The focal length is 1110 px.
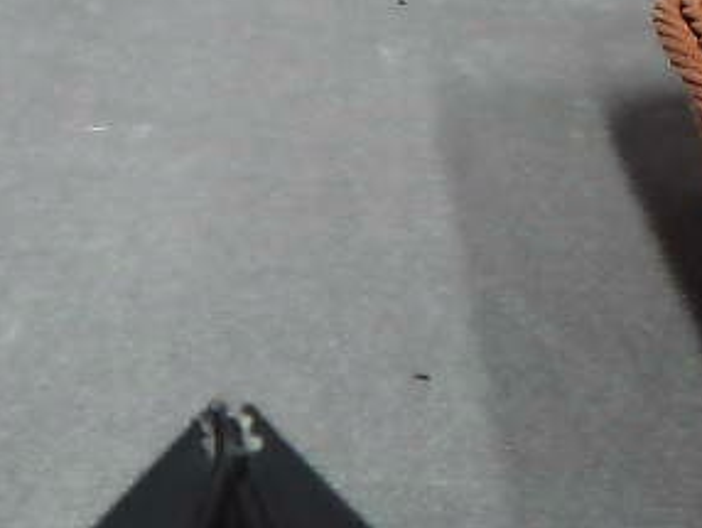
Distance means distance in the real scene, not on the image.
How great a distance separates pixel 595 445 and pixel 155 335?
0.12m

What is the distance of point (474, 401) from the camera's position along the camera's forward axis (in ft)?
0.97

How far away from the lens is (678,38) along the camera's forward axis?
0.33m

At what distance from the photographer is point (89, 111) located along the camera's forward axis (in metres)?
0.40

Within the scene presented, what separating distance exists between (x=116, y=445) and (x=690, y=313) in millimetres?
167

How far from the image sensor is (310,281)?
332 millimetres

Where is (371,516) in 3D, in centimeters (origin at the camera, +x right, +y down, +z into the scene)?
(0.5, 5.9, 26.4)

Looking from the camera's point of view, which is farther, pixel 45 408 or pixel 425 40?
pixel 425 40

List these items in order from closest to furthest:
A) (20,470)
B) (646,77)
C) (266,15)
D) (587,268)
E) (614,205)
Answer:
1. (20,470)
2. (587,268)
3. (614,205)
4. (646,77)
5. (266,15)

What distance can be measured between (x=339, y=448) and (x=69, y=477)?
6.7cm

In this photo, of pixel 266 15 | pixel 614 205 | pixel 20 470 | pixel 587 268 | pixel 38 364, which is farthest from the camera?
pixel 266 15

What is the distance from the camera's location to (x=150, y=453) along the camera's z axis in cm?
27.4

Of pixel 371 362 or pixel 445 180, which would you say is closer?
pixel 371 362

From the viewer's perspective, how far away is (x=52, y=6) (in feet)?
1.56

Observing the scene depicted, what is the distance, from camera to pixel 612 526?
0.879ft

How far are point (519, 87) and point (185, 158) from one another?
0.14m

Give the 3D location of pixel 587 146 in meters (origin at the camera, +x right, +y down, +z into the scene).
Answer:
(0.083, -0.042, 0.402)

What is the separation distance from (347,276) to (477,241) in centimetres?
4.5

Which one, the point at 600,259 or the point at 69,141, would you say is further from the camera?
the point at 69,141

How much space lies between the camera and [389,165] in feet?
1.26

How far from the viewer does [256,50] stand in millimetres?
449

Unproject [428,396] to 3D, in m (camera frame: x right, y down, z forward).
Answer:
(0.020, 0.035, 0.297)

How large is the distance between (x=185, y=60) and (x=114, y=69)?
0.096 feet
